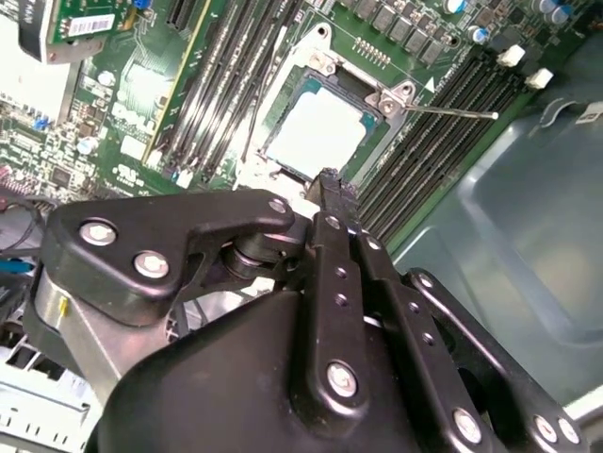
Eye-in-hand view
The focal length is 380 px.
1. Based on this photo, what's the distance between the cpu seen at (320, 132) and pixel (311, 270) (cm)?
13.7 cm.
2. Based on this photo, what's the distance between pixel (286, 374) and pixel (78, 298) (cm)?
4.1 cm.
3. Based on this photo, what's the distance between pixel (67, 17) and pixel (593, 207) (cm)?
21.7 cm.
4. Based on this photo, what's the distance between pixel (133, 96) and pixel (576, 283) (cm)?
23.6 cm.
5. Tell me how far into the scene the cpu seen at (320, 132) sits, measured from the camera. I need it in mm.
214 mm.
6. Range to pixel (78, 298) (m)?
0.068 m.
